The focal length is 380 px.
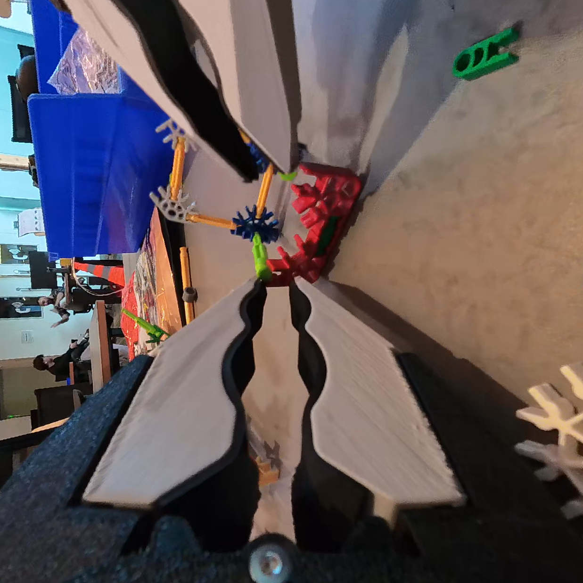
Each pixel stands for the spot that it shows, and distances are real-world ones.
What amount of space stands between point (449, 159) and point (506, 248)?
3.0 centimetres

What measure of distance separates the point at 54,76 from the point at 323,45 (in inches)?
14.93

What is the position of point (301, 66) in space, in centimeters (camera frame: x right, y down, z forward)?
(0.4, -9.2, 16.7)

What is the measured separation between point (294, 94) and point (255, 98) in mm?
11

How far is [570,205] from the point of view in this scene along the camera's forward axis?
0.271 feet

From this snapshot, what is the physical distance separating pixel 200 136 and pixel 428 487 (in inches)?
4.25

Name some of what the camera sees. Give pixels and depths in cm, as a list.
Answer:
- red connector (321,223): 13.8 cm

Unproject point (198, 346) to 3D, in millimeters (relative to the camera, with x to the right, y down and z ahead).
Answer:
(-24, 15, 97)

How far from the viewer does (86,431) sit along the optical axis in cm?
7.1

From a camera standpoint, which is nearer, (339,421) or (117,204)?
(339,421)

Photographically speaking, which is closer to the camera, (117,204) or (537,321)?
(537,321)

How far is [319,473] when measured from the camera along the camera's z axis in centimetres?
6.7

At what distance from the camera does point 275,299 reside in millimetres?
189

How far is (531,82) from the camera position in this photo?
9.0 centimetres

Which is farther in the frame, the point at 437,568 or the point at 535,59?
the point at 535,59

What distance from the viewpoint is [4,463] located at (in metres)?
0.98

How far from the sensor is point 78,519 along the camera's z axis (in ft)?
0.18

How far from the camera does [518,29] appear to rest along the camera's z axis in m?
0.09
